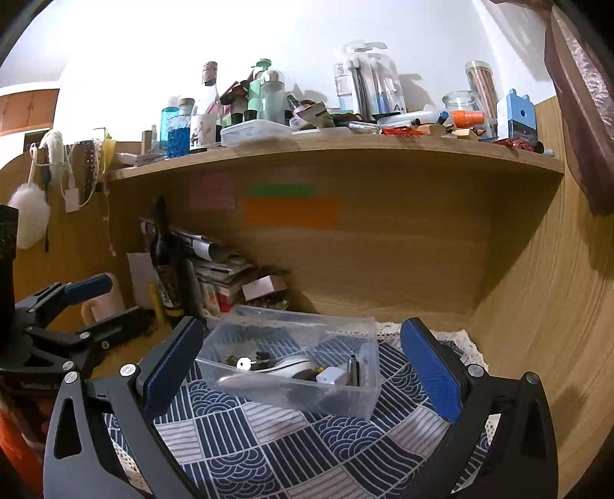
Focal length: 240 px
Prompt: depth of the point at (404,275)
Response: 44.5 centimetres

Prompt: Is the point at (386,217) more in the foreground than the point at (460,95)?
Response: nope

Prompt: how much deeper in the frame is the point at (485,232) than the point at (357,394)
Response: 11.3 centimetres

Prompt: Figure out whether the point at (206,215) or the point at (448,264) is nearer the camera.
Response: the point at (448,264)

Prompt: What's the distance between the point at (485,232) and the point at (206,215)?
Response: 63.3 centimetres

